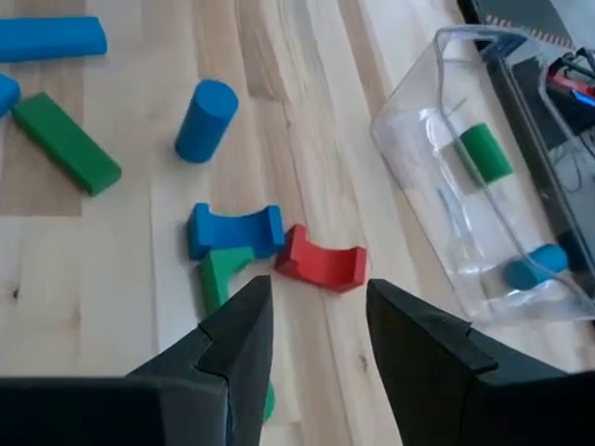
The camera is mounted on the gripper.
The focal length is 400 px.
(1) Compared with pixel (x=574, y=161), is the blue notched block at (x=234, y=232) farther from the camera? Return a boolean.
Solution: false
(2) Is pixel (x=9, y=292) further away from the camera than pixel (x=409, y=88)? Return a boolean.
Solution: false
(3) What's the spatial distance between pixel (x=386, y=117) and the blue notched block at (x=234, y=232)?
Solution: 21.6cm
